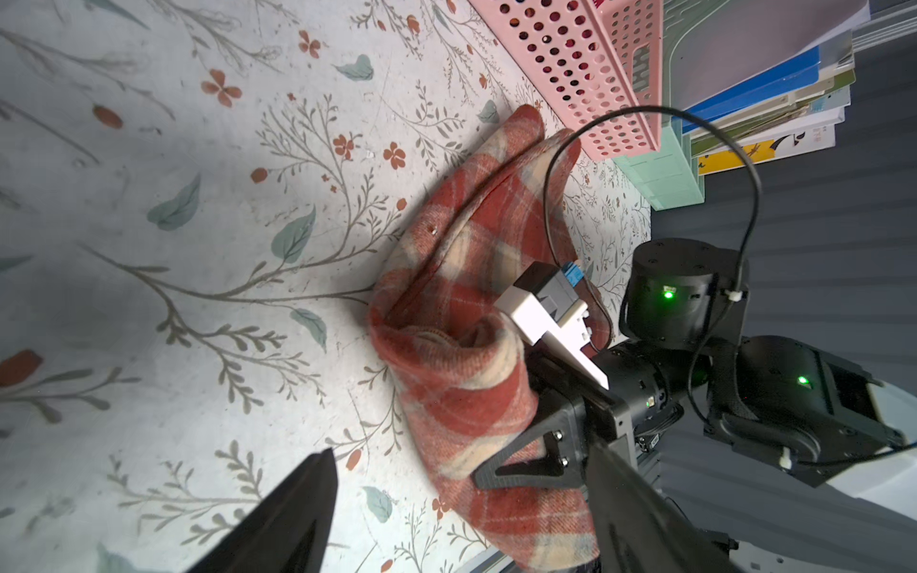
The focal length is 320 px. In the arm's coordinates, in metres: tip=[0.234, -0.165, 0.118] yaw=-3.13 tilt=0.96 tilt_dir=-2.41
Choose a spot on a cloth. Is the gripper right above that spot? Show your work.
Cloth: at (466, 408)
Where the gripper would land: (310, 405)
Gap right in the picture ≈ 0.057 m
Gap up in the picture ≈ -0.003 m
Picture right, in the arm's axes = (cos(yaw), sin(yaw)) = (cos(-3.13), sin(-3.13)) = (-1.000, -0.012)
Picture up, in the arm's axes = (-sin(yaw), cos(yaw)) = (0.012, -1.000)
Move = gap right · picture right + gap up · picture up = 0.057 · (-1.000, -0.012) + (-0.003) · (0.012, -1.000) = (-0.057, 0.002) m
Target = tip + move = (0.234, -0.165) + (-0.057, 0.002) = (0.177, -0.163) m
Distance to move = √((-0.057)² + 0.002²) = 0.057 m
Lined up (within 0.02 m)? 0.057 ≥ 0.02, so no
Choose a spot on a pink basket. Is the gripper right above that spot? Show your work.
Pink basket: at (587, 52)
Where the gripper would land: (310, 405)
Gap right in the picture ≈ 0.208 m
Gap up in the picture ≈ 0.269 m
Picture right, in the arm's axes = (cos(yaw), sin(yaw)) = (cos(-3.13), sin(-3.13)) = (-1.000, -0.012)
Picture up, in the arm's axes = (-sin(yaw), cos(yaw)) = (0.012, -1.000)
Move = gap right · picture right + gap up · picture up = 0.208 · (-1.000, -0.012) + 0.269 · (0.012, -1.000) = (-0.205, -0.271) m
Target = tip + move = (0.234, -0.165) + (-0.205, -0.271) = (0.029, -0.436) m
Distance to move = √((-0.205)² + (-0.271)²) = 0.340 m
Lined up (within 0.02 m)? 0.340 ≥ 0.02, so no
